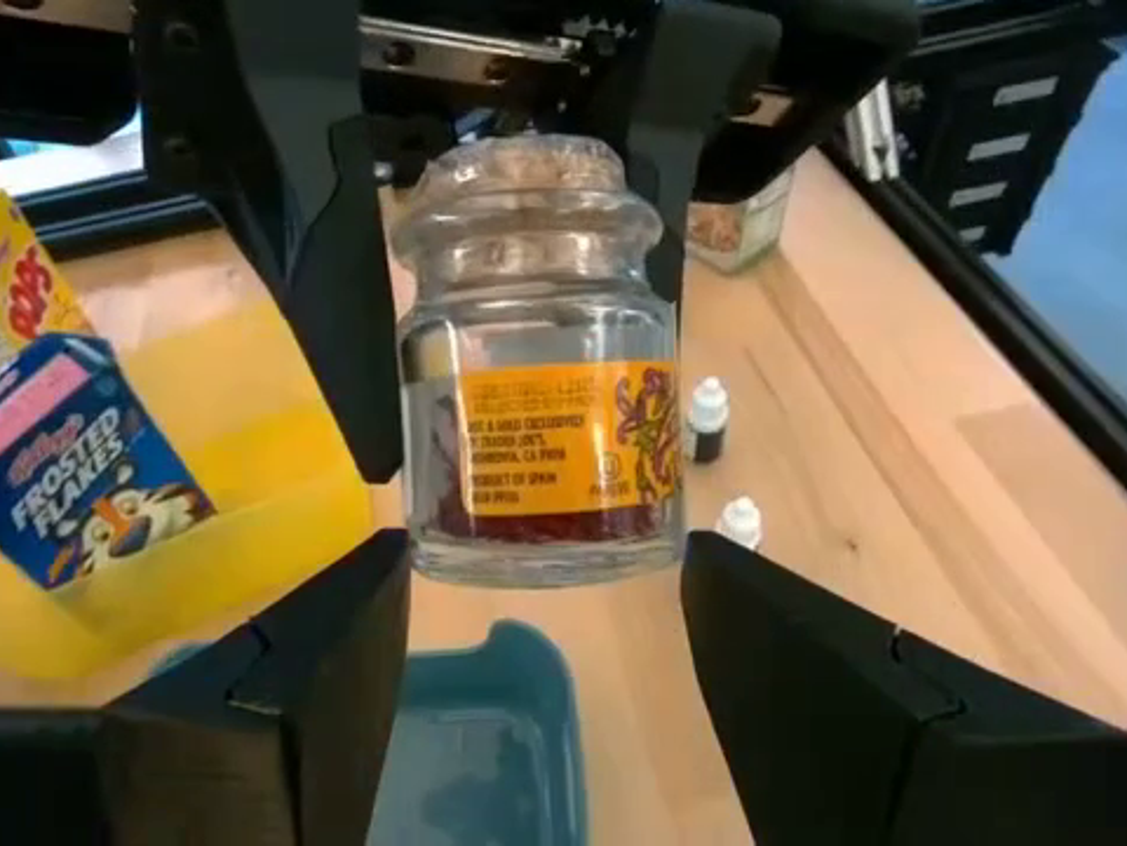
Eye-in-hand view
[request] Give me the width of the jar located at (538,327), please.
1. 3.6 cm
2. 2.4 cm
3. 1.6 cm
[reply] 1
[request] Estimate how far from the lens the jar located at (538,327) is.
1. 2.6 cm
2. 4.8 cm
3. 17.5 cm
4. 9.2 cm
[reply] 4
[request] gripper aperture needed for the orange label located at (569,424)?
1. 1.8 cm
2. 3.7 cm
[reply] 1
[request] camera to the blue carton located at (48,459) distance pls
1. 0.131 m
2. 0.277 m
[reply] 2
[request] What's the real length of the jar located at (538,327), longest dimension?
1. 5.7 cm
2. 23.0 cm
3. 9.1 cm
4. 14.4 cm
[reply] 1
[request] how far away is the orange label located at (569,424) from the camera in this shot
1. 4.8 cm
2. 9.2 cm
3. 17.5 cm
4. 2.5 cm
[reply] 2
